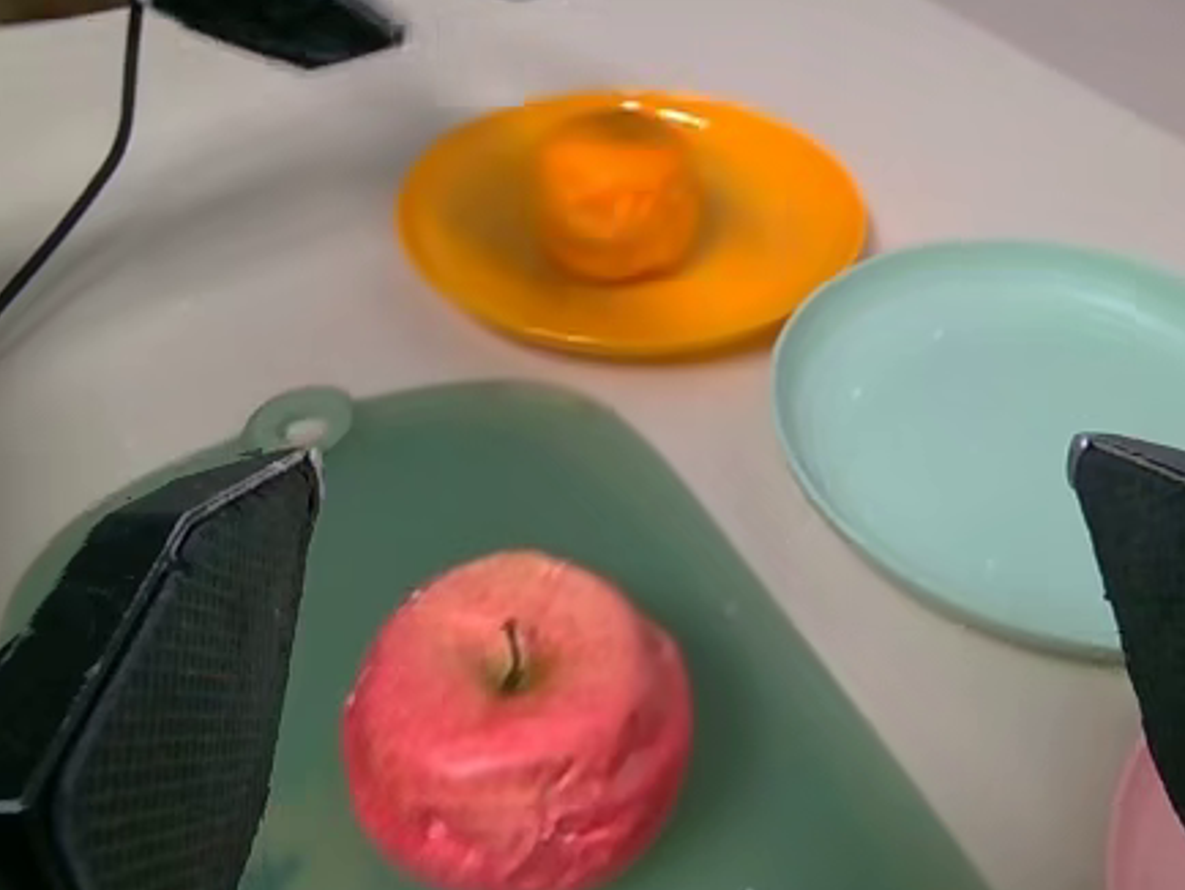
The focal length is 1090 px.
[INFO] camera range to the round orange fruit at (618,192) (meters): 0.412
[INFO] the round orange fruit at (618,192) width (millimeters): 73
